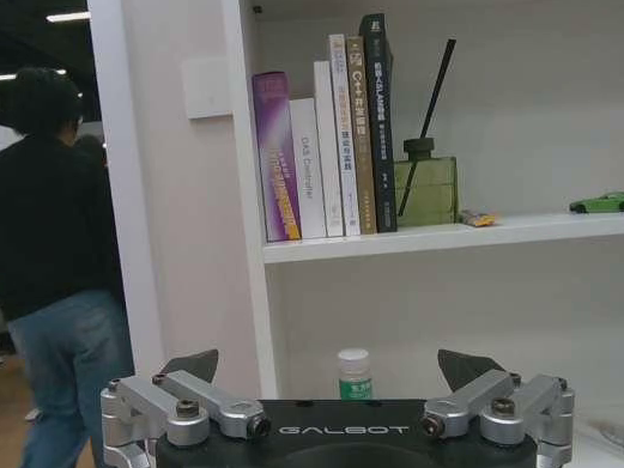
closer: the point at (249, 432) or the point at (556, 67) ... point at (249, 432)
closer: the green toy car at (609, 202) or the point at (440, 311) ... green toy car at (609, 202)
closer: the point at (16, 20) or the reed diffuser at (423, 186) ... reed diffuser at (423, 186)
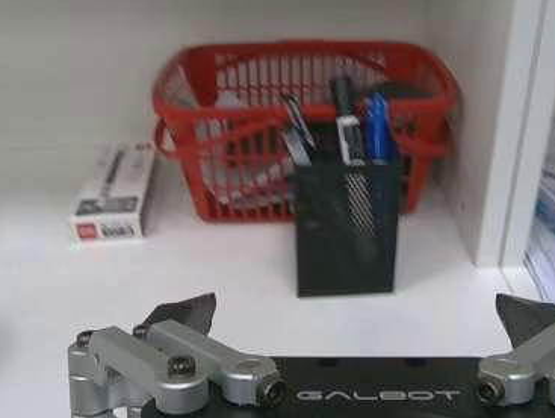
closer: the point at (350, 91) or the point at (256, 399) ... point at (256, 399)
